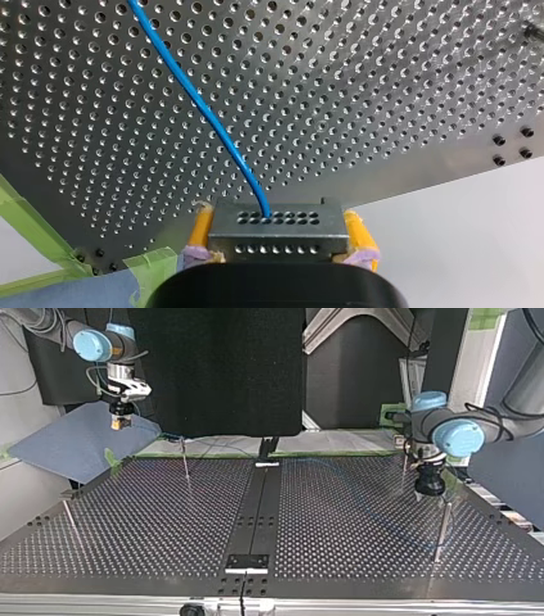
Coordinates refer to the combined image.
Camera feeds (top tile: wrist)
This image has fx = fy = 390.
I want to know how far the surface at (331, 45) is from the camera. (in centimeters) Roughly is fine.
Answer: Looks like 35 centimeters.
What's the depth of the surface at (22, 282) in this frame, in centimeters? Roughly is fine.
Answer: 55 centimeters from the camera.
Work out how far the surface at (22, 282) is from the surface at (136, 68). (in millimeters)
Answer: Looks like 396 millimeters.
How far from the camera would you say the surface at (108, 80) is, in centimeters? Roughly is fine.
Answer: The depth is 36 centimeters.
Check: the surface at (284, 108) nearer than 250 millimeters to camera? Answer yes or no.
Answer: No
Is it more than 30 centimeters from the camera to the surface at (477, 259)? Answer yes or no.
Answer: Yes
